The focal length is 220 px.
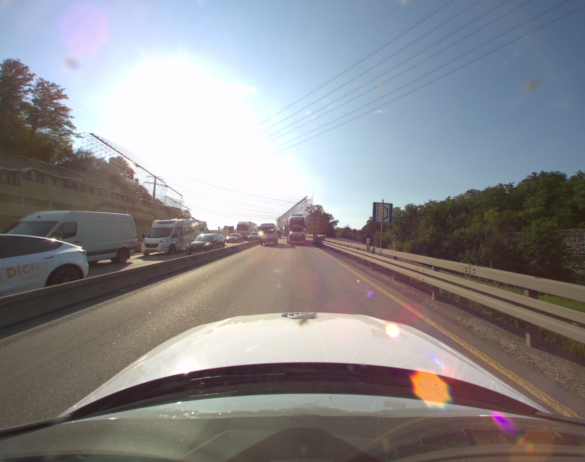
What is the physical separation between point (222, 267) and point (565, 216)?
4306 inches

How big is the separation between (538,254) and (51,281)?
219 feet

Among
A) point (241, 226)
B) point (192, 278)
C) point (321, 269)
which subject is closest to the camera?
point (192, 278)

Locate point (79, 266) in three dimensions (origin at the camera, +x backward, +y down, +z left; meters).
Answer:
(-6.09, 1.00, 6.06)

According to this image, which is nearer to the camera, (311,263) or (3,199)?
(311,263)

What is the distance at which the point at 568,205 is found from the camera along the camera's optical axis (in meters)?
76.7

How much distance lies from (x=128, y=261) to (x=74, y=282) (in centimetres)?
953

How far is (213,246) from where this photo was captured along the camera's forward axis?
15954 mm

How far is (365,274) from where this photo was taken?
7.73m

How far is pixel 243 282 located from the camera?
22.5 feet

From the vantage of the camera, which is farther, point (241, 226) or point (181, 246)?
point (241, 226)

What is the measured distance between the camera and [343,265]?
9.79 meters

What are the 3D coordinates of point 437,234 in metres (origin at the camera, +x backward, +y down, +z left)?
(-64.70, 1.49, -41.66)

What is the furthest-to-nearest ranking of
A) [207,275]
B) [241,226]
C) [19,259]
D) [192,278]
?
[241,226], [207,275], [192,278], [19,259]

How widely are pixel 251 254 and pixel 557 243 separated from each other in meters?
60.3

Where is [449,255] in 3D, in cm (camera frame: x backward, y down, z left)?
(-6332, 741, -4436)

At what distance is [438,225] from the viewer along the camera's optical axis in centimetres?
7331

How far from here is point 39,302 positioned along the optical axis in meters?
4.21

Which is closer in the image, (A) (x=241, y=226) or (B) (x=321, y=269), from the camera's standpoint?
(B) (x=321, y=269)

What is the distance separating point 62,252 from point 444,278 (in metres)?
9.15

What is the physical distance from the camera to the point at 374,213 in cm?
893

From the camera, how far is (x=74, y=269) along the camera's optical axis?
231 inches

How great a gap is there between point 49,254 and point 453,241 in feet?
245
